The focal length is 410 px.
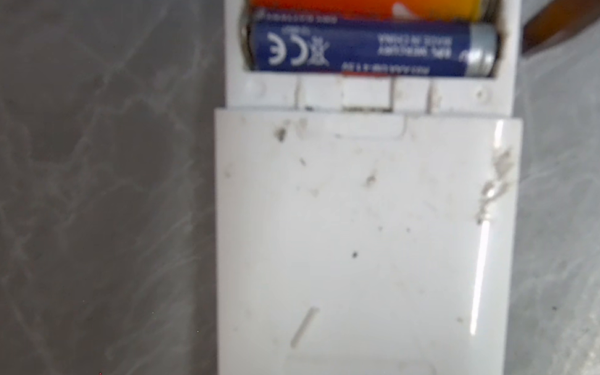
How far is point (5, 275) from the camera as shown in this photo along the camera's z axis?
114 mm

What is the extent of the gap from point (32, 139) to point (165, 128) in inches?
1.32

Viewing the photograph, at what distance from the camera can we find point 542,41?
0.264ft

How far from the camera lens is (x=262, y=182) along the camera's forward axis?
77 mm

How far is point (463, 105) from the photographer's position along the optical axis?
0.072 m

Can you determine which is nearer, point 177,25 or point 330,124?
point 330,124

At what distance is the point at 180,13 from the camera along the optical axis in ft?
0.326

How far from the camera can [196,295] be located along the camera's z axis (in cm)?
10.2

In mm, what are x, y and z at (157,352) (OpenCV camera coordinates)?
(-34, 38, 105)

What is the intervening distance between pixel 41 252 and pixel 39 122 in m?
0.029

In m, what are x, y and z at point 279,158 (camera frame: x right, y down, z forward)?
(-0.003, -0.005, 0.076)

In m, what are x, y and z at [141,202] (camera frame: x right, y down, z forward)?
(-0.036, 0.004, 0.104)

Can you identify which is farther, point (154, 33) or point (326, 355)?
point (154, 33)

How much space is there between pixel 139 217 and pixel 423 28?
2.93 inches

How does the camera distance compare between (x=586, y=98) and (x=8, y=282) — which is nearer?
(x=586, y=98)

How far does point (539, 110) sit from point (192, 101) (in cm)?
7.5

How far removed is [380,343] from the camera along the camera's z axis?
74 mm

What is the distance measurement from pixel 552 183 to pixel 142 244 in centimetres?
9.4

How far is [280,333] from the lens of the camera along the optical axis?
0.252 ft

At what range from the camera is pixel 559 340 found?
82 millimetres

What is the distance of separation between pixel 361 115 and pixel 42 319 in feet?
0.310
